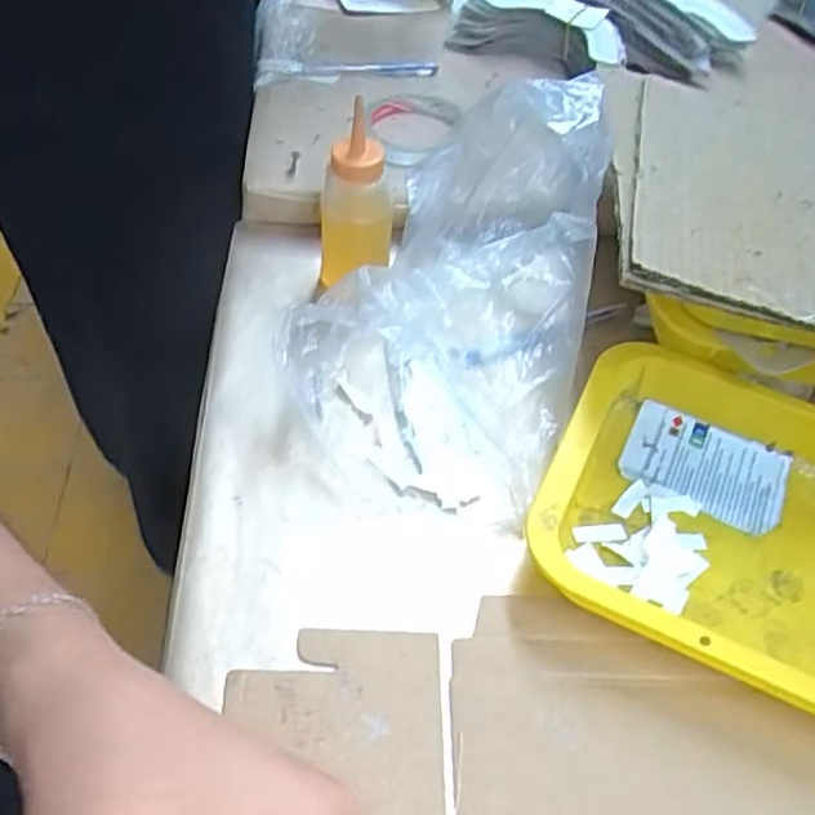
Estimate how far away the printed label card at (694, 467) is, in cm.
49.6
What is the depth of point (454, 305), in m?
0.427
